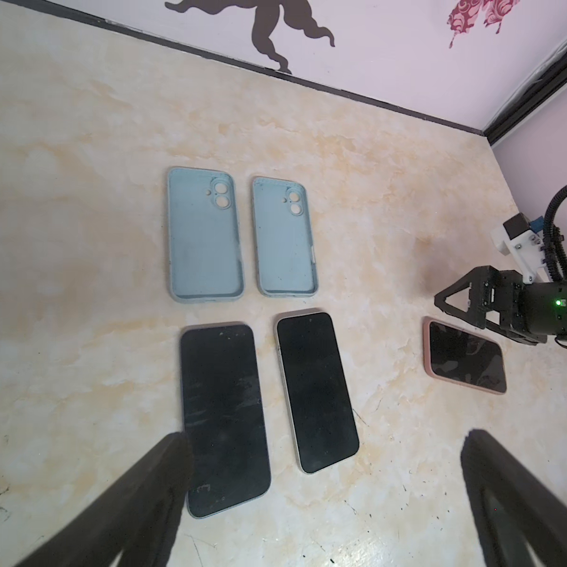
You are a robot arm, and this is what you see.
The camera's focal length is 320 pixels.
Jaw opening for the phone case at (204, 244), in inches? I'd say 2.9in.
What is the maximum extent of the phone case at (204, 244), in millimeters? Maybe 152mm.
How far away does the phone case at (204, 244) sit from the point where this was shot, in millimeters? Depth: 349mm.
